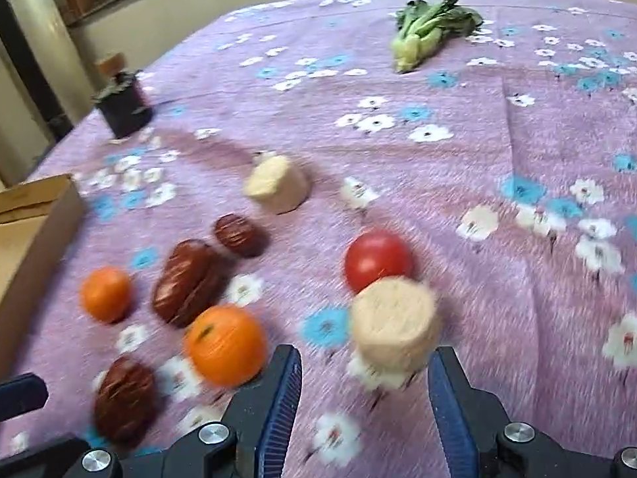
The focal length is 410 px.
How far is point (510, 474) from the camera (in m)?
0.069
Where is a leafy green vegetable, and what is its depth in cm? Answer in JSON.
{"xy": [424, 26], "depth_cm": 34.3}
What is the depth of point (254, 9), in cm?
61.7
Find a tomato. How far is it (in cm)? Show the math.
Location: (376, 255)
Edge pixels: (344, 267), (409, 248)
Size in pixels = √((409 − 344)² + (267 − 248)²) = 68 px
True size ≈ 3.0 cm
Distance from the camera = focal length × true size ÷ size in pixels = 410 × 3.0 ÷ 68 = 18.1 cm
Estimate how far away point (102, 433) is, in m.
0.146
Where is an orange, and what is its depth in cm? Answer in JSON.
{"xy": [226, 347], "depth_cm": 15.5}
